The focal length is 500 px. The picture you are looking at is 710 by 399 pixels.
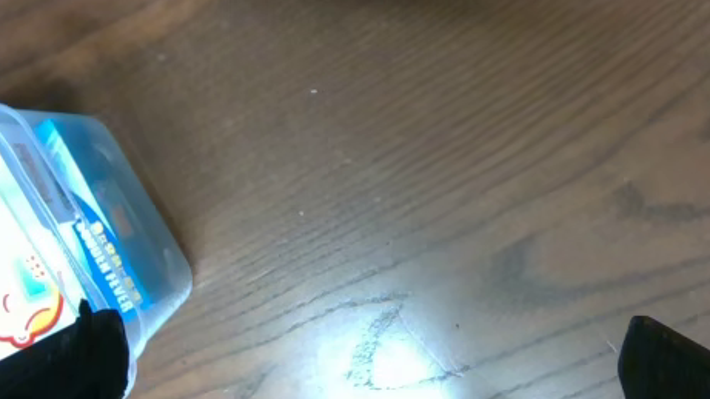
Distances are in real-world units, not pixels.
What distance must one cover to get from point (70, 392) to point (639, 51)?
26.7 cm

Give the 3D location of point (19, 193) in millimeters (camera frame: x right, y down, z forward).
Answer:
(-112, -2, 170)

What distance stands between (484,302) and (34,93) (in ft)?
0.852

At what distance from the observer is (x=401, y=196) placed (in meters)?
0.259

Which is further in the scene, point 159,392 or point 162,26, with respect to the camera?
point 159,392

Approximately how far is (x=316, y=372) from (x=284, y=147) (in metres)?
0.123

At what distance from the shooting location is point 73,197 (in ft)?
0.724

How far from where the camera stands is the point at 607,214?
0.254 meters

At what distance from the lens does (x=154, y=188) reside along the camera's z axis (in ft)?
0.873

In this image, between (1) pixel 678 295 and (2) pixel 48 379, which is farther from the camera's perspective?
(1) pixel 678 295

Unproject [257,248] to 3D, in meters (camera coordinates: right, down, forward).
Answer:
(-0.051, 0.026, 0.268)

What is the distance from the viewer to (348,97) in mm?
253

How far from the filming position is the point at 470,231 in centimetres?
26.0

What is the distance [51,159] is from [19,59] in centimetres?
8.0

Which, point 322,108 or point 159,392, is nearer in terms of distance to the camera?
point 322,108

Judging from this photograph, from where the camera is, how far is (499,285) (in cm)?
26.3

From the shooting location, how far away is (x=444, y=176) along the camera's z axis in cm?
25.6

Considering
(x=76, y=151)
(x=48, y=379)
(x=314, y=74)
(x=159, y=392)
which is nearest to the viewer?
(x=48, y=379)

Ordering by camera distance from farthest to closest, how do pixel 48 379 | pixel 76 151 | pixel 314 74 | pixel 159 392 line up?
pixel 159 392, pixel 314 74, pixel 76 151, pixel 48 379

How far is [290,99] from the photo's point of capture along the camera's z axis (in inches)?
10.02

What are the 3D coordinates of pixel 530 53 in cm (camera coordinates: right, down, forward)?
(8.8, -7.3, 24.4)

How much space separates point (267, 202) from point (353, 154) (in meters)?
0.052

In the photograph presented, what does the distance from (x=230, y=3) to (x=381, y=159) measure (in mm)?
109
